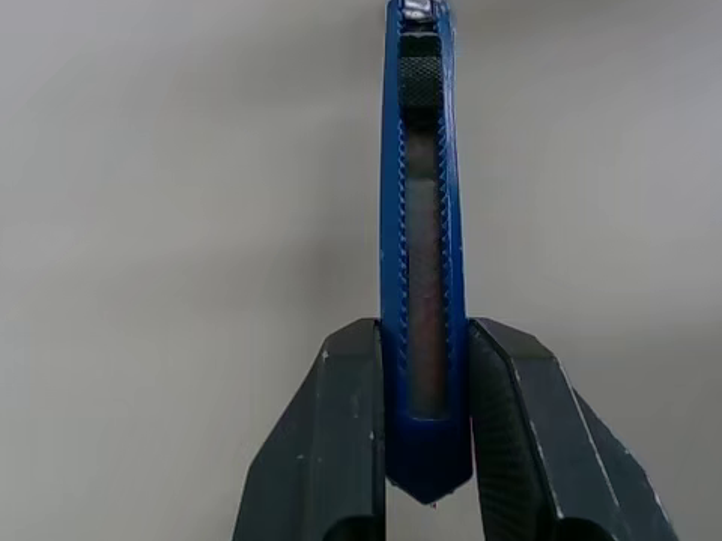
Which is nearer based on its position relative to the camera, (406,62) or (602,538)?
(602,538)

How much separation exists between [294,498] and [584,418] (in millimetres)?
34

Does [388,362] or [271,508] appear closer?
[271,508]

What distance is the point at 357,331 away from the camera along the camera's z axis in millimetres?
86

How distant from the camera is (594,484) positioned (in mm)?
60

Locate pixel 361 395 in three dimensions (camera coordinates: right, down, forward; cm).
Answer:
(0.0, 1.5, 7.0)

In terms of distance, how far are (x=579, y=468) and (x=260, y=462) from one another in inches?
1.37

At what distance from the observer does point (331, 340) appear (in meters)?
0.09

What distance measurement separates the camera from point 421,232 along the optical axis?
0.326ft

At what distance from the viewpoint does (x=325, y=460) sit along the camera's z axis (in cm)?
6.4

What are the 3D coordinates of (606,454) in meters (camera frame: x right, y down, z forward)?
(0.027, 0.020, 0.063)

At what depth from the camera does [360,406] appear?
0.225ft

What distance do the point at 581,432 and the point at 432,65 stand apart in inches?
3.03

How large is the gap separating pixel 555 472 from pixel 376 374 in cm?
2.4

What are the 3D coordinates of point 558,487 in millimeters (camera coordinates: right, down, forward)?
(20, 22, 59)

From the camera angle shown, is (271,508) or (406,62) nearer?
(271,508)

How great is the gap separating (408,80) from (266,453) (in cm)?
7.6

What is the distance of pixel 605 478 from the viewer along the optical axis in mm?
60

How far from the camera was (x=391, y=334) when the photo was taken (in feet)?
0.29

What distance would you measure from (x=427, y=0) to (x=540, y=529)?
0.354 feet

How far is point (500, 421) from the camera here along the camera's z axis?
0.07 meters
